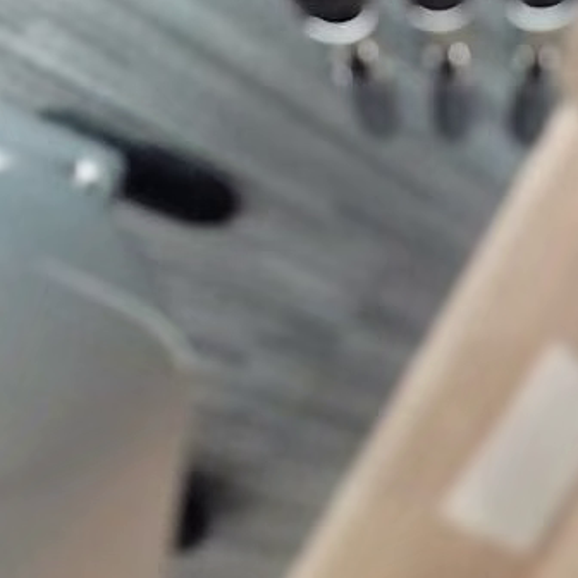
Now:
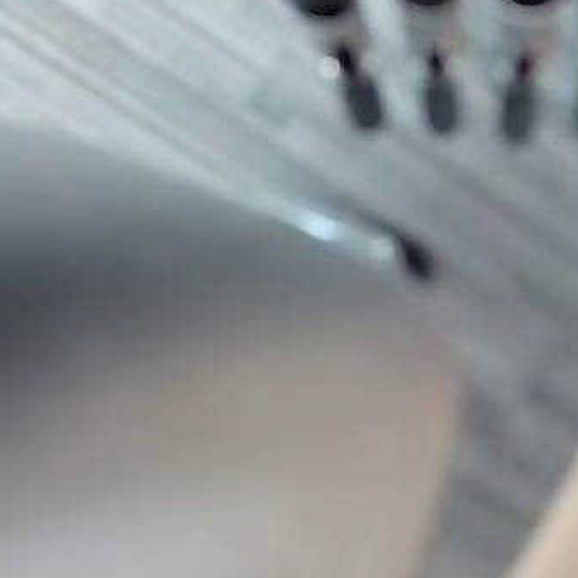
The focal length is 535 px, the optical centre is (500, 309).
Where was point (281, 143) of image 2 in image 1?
[22, 50]
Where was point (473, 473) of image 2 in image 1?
[309, 392]
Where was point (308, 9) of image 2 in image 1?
on the gripper
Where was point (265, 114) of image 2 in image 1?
out of view
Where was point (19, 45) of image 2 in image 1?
out of view
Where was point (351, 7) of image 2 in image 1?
on the gripper
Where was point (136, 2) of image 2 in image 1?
out of view
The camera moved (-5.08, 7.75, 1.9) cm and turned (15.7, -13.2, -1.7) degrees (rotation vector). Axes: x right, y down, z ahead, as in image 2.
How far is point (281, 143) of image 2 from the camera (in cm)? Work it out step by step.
Same point in image 1: (22, 50)
Lens distortion: small
Without the rotation = (22, 50) rotated by (-15.7, 13.2, 1.7) degrees = (239, 228)
Disparity in y = 228 - 143 = 85 px
Pixels from centre = 228 - 309 = -81 px
Depth = (focal length * move down - pixels from centre * move ahead) / disparity = (535 * 7.75 - (-81) * 1.9) / 85 = (4146.25 - (-153.9)) / 85 = 4300.15 / 85 = 50.6 cm
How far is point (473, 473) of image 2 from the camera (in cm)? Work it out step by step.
Same point in image 1: (309, 392)
Lens distortion: small
Without the rotation = (309, 392) rotated by (-15.7, 13.2, 1.7) degrees = (426, 540)
Disparity in y = 540 - 473 = 67 px
Pixels from centre = 540 - 309 = 231 px
Depth = (focal length * move down - pixels from centre * move ahead) / disparity = (535 * 7.75 - 231 * 1.9) / 67 = (4146.25 - 438.9) / 67 = 3707.35 / 67 = 55.3 cm
